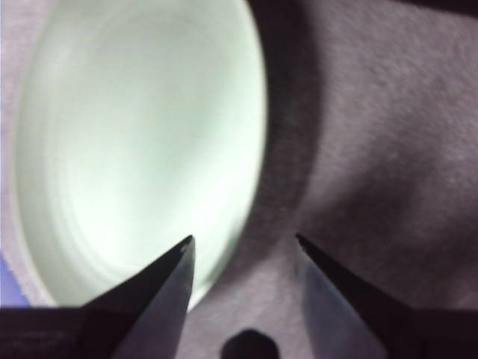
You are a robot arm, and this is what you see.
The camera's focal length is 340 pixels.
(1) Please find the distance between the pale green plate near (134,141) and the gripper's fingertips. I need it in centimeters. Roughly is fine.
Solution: about 11 cm
